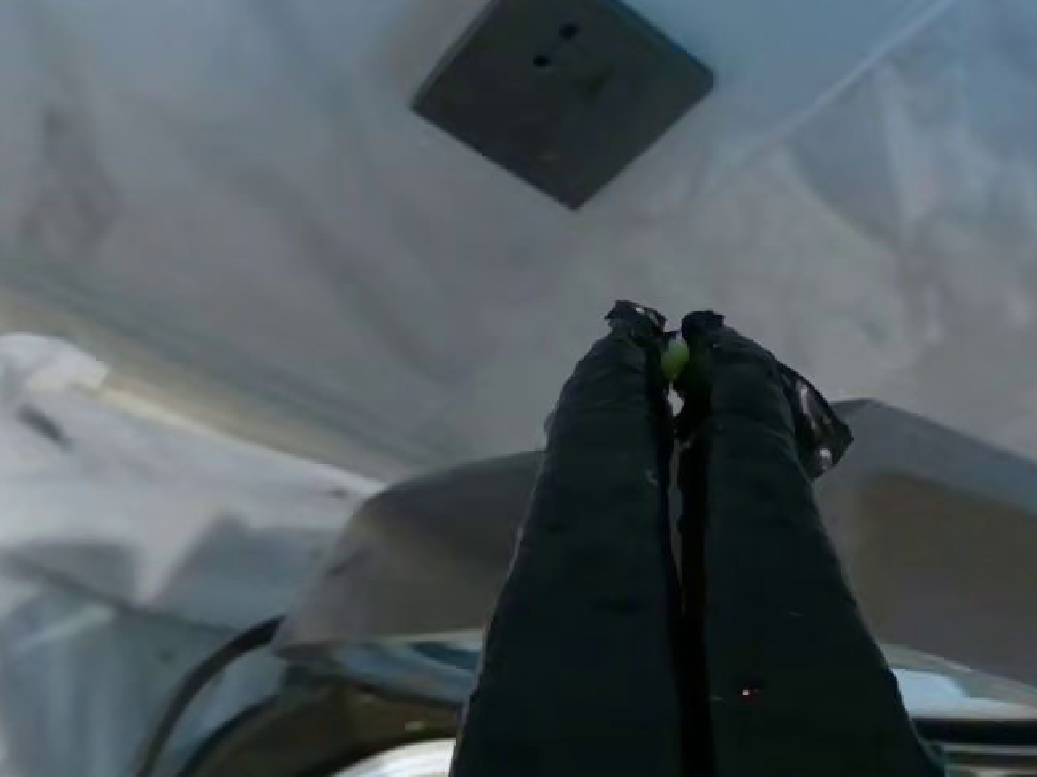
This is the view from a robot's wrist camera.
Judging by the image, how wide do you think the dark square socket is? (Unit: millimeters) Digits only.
91
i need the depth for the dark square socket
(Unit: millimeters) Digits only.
421
